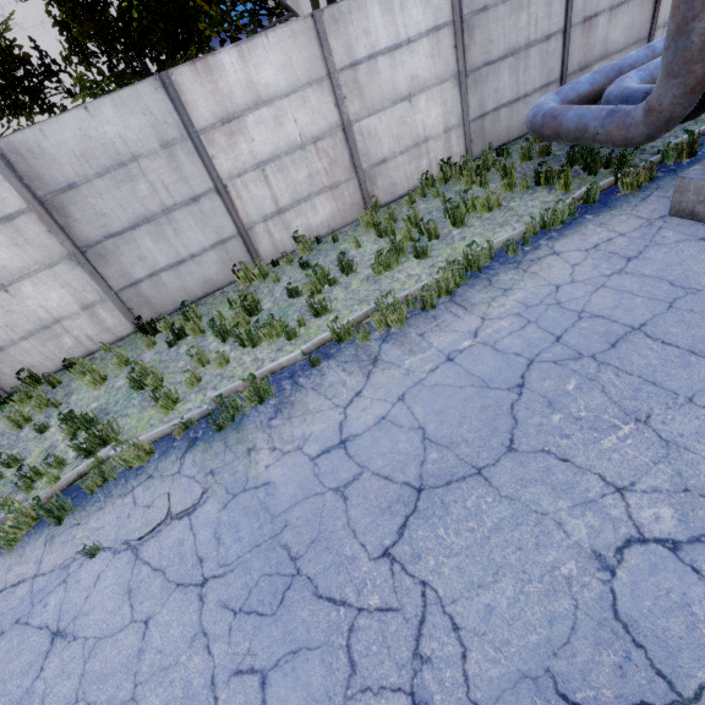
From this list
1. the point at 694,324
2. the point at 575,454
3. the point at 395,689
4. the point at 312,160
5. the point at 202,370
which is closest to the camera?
the point at 395,689

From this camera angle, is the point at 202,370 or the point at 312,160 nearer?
the point at 202,370

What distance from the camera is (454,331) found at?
5460mm

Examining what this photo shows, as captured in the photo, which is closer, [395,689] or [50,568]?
[395,689]

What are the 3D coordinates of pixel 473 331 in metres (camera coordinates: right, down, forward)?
(1.65, -0.28, 5.35)

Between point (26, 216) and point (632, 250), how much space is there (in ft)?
31.2

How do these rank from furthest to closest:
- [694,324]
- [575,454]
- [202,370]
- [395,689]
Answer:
[202,370]
[694,324]
[575,454]
[395,689]

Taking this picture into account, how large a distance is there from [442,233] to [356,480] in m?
5.39

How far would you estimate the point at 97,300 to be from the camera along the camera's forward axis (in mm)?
7794

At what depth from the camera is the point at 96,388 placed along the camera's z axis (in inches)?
282

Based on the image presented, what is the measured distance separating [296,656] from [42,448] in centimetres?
566

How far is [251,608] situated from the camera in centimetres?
346

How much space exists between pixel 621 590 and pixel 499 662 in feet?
3.39

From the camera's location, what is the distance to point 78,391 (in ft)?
24.0

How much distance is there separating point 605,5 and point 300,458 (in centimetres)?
1231

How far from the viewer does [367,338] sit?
5774 mm

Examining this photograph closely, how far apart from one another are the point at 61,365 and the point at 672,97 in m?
10.9

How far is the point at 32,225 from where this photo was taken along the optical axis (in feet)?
22.1

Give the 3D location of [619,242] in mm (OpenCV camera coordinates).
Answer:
(3943, -1604, 5834)

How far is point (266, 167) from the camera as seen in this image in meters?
8.02

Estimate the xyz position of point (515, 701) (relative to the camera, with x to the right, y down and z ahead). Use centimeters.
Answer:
(109, 233, 252)

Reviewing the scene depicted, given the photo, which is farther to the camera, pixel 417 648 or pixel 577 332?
pixel 577 332

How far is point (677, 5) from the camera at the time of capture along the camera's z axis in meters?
4.90
